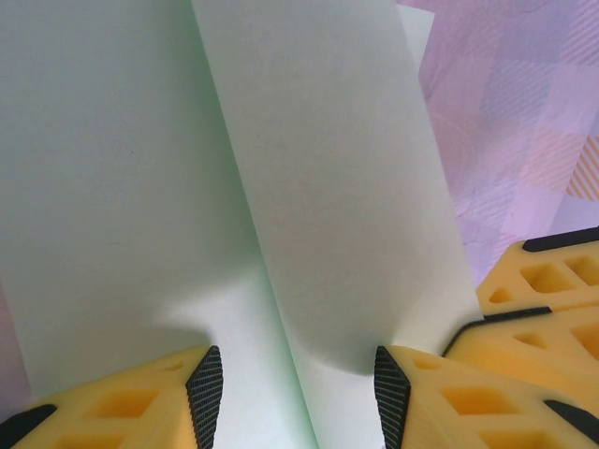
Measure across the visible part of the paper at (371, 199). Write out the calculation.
Real span: about 4.6 cm
Edges: (256, 232), (445, 179)
Span in the image = sqrt((445 - 256)^2 + (232 - 179)^2) = 196 px
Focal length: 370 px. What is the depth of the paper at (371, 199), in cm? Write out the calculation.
Depth = focal length * real span / span in the image = 370 * 4.6 / 196 = 8.7 cm
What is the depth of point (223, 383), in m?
0.100
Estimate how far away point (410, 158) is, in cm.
8.2
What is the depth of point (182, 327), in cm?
8.3
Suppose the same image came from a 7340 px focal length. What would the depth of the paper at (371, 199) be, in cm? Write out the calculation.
Depth = focal length * real span / span in the image = 7340 * 4.6 / 196 = 172.3 cm
